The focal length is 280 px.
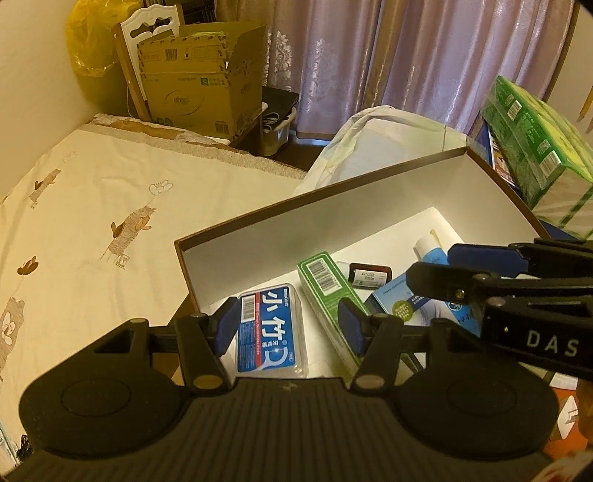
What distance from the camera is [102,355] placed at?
0.198 feet

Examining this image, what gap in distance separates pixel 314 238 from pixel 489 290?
0.604ft

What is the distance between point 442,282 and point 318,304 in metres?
0.125

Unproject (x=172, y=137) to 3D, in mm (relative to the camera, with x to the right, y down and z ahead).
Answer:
(-424, -346, 864)

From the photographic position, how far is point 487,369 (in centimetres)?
5.4

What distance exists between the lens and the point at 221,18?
1189mm

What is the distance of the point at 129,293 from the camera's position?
53.4 centimetres

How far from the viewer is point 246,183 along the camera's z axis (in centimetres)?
75.6

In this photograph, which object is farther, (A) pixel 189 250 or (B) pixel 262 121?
(B) pixel 262 121

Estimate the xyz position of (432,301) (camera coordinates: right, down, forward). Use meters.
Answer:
(0.139, 0.065, 0.243)

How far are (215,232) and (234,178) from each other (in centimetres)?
61.4

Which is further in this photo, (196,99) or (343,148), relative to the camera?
(196,99)

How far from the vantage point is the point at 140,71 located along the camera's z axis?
30.67 inches

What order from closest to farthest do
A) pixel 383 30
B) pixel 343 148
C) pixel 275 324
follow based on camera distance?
pixel 275 324 → pixel 343 148 → pixel 383 30

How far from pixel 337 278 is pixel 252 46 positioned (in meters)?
0.870

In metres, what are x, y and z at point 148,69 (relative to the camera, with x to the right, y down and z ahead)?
(-0.521, -0.603, 0.767)

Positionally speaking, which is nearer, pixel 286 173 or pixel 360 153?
pixel 360 153

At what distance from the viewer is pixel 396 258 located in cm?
31.5

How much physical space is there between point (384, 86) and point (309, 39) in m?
0.458

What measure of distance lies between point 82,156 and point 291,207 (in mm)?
1044

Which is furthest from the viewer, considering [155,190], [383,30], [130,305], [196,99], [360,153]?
[383,30]

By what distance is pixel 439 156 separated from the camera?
26.9cm

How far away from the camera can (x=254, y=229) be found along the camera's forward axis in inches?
8.01
